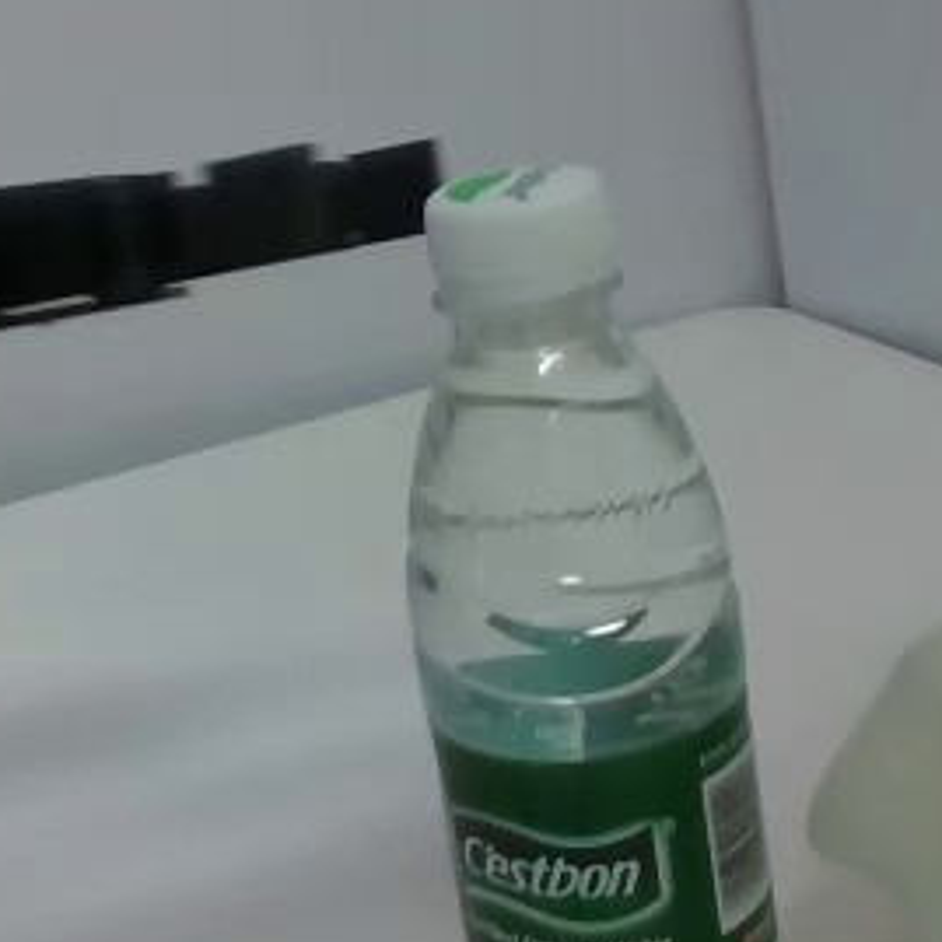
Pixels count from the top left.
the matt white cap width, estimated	30 mm
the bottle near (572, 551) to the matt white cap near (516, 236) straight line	56 mm
